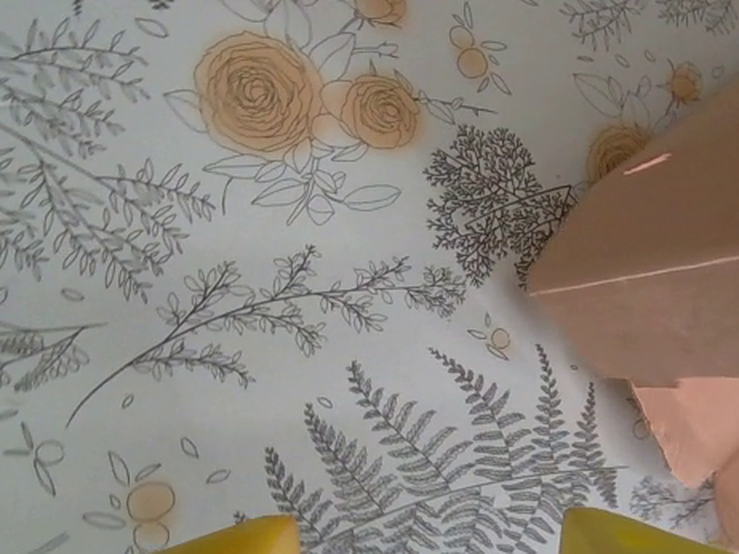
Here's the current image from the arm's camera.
[request] Is the surface at [533, 242] at a shallower depth than the surface at [221, 162]?
[reply] No.
[request] What's the camera's distance to the surface at [383, 82]?
[reply] Roughly 221 millimetres.
[request] What's farther from the viewpoint: the surface at [567, 485] or the surface at [693, 210]?
[reply] The surface at [567, 485].
[request] How far is the surface at [47, 231] from me, looking through this camera?
[reply] Roughly 183 millimetres.
